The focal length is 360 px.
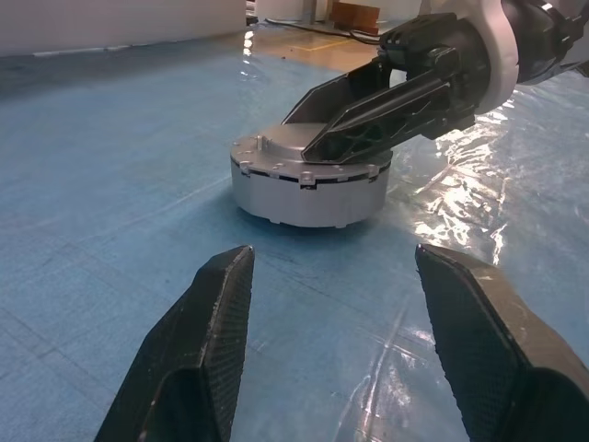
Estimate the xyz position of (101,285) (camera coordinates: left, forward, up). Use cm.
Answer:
(8.7, 15.9, -2.6)

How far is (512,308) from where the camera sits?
6.9cm

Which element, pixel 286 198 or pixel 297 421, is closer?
pixel 297 421

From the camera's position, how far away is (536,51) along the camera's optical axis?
181 millimetres

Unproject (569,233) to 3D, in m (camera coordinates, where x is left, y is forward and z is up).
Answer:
(-0.185, 0.242, -0.004)

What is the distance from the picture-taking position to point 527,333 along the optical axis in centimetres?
6.4

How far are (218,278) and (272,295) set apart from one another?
8.8 centimetres

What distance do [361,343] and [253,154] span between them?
0.360 ft

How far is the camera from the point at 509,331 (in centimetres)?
6.4

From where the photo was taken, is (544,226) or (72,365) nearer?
(72,365)

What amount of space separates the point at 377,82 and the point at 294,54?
50.5 centimetres

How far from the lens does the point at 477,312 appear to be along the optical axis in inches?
2.82

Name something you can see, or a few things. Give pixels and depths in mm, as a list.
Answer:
- motor housing (307,188): 173 mm

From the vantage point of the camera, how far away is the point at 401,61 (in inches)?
7.58

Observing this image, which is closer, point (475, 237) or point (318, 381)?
point (318, 381)

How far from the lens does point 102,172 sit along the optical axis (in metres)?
0.243

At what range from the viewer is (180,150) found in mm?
283

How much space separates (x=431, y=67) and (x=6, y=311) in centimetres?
21.1
